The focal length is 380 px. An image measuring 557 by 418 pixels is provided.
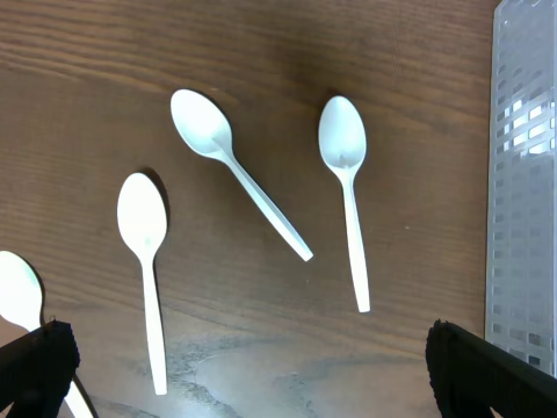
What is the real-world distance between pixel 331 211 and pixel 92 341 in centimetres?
21.3

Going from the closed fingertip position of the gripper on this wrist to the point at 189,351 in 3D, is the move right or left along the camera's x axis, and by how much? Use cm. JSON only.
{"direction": "left", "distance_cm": 5.9}

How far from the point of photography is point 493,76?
329 millimetres

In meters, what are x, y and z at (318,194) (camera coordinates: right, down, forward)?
(0.031, -0.012, 0.308)

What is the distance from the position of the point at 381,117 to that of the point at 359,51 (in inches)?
2.44

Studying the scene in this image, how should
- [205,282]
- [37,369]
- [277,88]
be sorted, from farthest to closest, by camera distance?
[277,88]
[205,282]
[37,369]

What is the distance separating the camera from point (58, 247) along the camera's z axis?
11.35 inches

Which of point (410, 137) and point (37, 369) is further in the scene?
point (410, 137)

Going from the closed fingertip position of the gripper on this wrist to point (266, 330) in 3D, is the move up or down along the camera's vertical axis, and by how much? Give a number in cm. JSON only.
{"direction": "down", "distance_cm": 5.9}

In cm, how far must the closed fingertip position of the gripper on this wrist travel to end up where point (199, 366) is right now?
21.4

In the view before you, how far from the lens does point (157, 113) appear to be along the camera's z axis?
31.0 cm

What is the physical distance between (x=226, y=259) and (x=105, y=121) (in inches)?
6.11

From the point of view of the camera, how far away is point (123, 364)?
0.279 m

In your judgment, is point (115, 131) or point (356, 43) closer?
point (115, 131)

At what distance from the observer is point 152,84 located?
314mm

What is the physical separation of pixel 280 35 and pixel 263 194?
0.464 feet

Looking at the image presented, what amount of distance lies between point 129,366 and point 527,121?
33.7 cm

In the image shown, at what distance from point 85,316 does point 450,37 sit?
0.383 m

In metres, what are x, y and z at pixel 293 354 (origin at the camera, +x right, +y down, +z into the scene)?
(0.011, 0.111, 0.289)

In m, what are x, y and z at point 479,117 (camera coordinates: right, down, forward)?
(0.167, -0.076, 0.327)

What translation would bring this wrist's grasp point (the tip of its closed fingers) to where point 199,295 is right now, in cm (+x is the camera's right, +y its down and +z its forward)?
(-5.3, 3.4, 19.6)

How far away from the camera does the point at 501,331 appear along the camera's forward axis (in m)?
0.278

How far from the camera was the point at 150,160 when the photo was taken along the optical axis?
304 millimetres

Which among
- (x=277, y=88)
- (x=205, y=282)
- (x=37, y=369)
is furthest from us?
(x=277, y=88)

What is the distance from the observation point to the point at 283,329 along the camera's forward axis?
11.47 inches

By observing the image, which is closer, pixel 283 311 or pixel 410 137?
pixel 283 311

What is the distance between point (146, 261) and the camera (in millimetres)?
289
